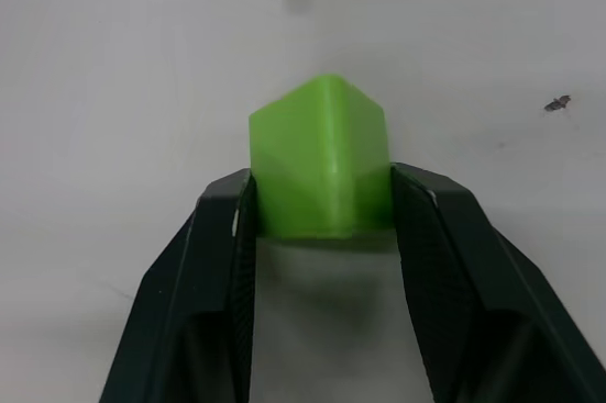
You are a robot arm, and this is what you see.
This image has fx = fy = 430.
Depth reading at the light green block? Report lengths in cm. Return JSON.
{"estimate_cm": 7.9}
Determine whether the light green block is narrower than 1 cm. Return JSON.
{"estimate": false}
